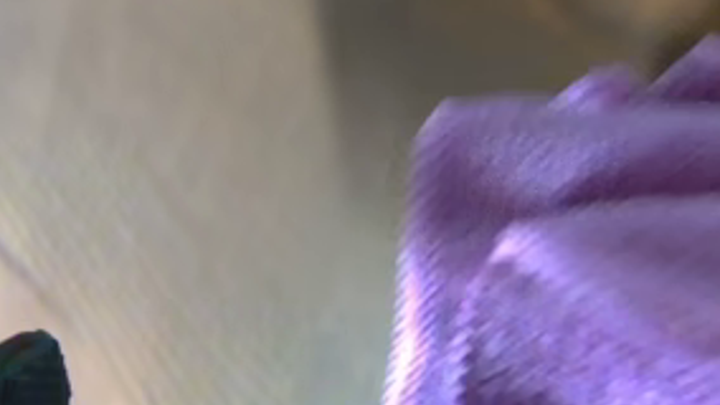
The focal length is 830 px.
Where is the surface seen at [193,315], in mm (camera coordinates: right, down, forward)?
(-52, 35, 276)

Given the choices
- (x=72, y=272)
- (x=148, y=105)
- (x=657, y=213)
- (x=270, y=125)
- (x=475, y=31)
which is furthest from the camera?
(x=72, y=272)

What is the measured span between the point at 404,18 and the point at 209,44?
0.085 meters

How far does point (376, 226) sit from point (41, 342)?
12.5cm

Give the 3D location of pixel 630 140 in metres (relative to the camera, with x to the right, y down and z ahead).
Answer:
(0.045, -0.010, 0.132)

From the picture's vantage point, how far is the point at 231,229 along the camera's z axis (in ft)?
0.860

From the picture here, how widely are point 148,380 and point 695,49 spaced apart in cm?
22.0

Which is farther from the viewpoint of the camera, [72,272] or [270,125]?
[72,272]

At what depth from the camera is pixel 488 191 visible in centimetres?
14.4

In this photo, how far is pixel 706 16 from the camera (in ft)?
0.500

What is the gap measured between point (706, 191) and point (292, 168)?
0.136 m

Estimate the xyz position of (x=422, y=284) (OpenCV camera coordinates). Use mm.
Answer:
(12, 15, 153)

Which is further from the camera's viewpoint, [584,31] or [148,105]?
[148,105]

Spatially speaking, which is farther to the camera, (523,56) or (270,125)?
(270,125)

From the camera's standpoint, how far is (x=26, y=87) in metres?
0.366

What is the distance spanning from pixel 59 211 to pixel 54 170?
17 millimetres

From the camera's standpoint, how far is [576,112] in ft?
0.453

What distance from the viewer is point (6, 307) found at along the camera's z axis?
1.230 feet

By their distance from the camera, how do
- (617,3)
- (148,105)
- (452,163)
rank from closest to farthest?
(452,163), (617,3), (148,105)

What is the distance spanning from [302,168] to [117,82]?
0.359 ft

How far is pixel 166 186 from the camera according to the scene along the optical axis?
288 mm

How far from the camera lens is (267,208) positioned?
0.820 ft

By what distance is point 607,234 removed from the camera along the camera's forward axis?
12.6cm
